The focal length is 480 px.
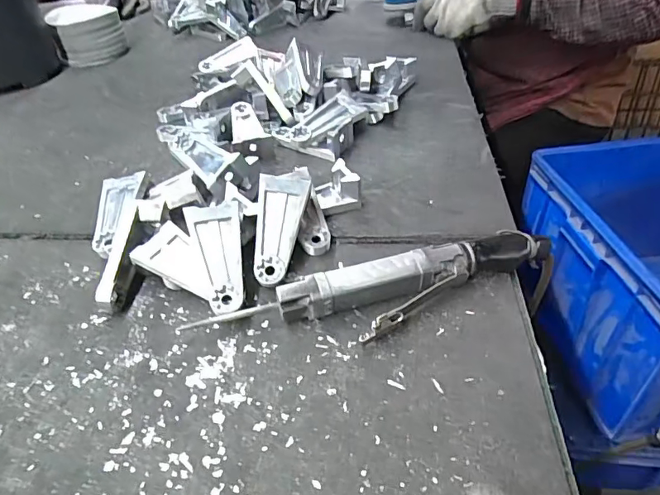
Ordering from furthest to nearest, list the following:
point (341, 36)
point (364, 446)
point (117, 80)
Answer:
1. point (341, 36)
2. point (117, 80)
3. point (364, 446)

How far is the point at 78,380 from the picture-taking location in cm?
33.0

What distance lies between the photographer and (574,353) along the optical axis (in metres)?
0.816

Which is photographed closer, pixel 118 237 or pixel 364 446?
pixel 364 446

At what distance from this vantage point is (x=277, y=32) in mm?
935

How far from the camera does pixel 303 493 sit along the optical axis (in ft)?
0.871

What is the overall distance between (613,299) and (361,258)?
47.0 centimetres

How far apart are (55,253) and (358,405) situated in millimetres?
309

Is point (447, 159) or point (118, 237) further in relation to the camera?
point (447, 159)

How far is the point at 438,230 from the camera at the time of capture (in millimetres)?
412

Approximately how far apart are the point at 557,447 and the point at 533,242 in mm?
170

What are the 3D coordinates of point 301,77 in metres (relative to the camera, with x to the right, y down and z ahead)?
(-0.035, -0.206, 0.579)

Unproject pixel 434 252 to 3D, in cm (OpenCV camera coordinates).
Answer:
(8.0, 0.3, 36.5)

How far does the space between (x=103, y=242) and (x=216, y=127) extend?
0.705 feet

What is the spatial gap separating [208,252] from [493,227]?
237 mm

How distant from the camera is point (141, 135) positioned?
2.016 feet

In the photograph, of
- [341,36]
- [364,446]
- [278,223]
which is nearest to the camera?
[364,446]

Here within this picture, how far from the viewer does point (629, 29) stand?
0.712 meters

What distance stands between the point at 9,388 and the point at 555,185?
0.765 meters

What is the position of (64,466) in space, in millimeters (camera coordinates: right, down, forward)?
(-158, 130, 284)

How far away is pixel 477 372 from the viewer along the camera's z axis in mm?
318

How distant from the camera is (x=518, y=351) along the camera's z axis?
13.05 inches

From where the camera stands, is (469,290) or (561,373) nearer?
(469,290)
